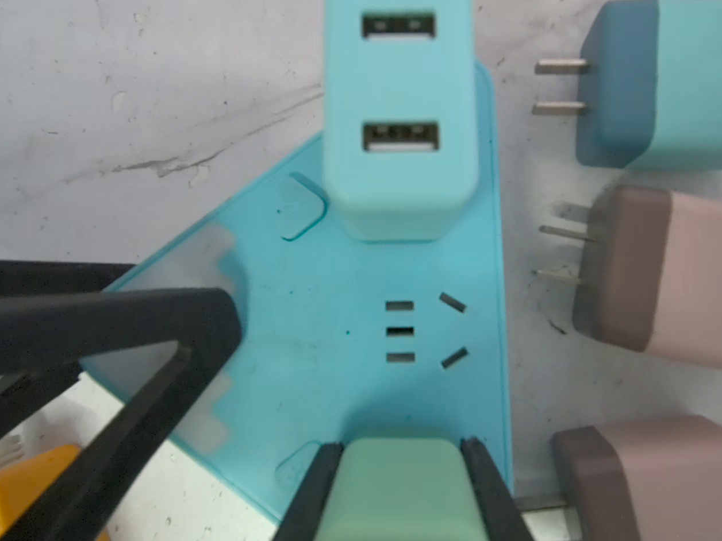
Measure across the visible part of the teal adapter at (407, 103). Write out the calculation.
Actual span: about 2.4 cm
Edge pixels: (324, 105), (473, 103)
Span in the image = sqrt((473 - 324)^2 + (105 - 103)^2) = 149 px
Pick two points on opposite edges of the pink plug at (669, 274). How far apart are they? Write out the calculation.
Actual span: about 4.0 cm
Edge pixels: (654, 354), (686, 195)
Span in the image = sqrt((686 - 654)^2 + (354 - 195)^2) = 162 px
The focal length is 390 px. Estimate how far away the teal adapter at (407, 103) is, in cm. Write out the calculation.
Distance = focal length * actual span / span in the image = 390 * 2.4 / 149 = 6.3 cm
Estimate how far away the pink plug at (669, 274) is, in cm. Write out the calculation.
Distance = focal length * actual span / span in the image = 390 * 4.0 / 162 = 9.6 cm
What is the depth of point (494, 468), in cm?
7.8
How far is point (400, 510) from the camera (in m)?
0.061
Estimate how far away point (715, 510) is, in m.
0.093
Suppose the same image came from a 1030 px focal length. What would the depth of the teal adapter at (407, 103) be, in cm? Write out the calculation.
Distance = focal length * actual span / span in the image = 1030 * 2.4 / 149 = 16.6 cm
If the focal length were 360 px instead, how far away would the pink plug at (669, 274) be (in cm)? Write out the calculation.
Distance = focal length * actual span / span in the image = 360 * 4.0 / 162 = 8.9 cm
